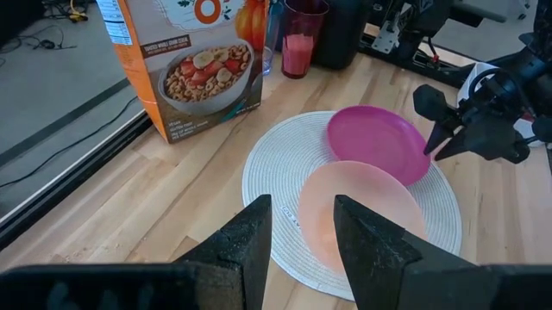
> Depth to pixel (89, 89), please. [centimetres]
170.9
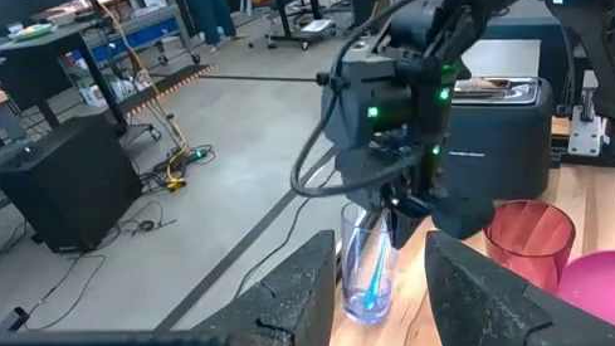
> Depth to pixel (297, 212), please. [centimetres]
216.9
